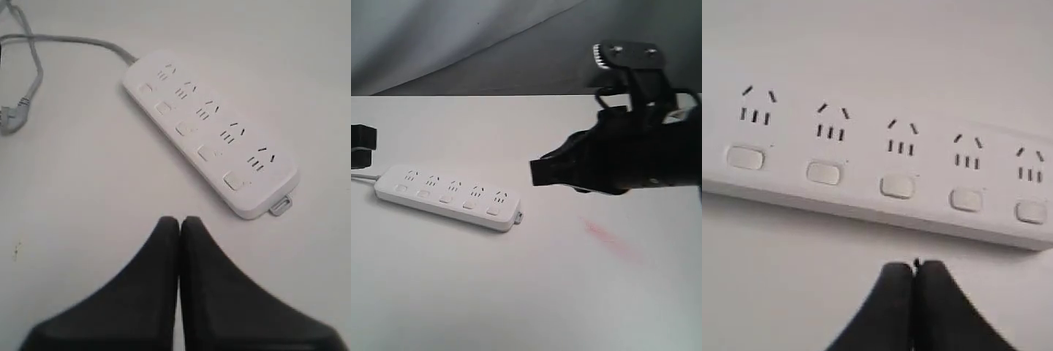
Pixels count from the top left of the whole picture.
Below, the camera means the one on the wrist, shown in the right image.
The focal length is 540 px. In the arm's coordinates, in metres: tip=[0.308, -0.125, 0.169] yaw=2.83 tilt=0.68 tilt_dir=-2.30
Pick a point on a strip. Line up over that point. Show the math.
Strip: at (860, 154)
Where the gripper would land: (804, 319)
Gap right in the image ≈ 0.022 m
Gap up in the image ≈ 0.088 m
Image right, in the arm's axes = (cos(yaw), sin(yaw)) = (cos(2.83), sin(2.83)) = (-0.952, 0.307)
Image up, in the arm's axes = (-sin(yaw), cos(yaw)) = (-0.307, -0.952)
Move = gap right * image right + gap up * image up = 0.022 * (-0.952, 0.307) + 0.088 * (-0.307, -0.952) = (-0.048, -0.077) m
New position = tip + move = (0.308, -0.125) + (-0.048, -0.077) = (0.260, -0.202) m
Distance to move = sqrt((-0.048)^2 + (-0.077)^2) = 0.091 m
Lined up before moving (within 0.02 m)? 0.091 >= 0.02, so no
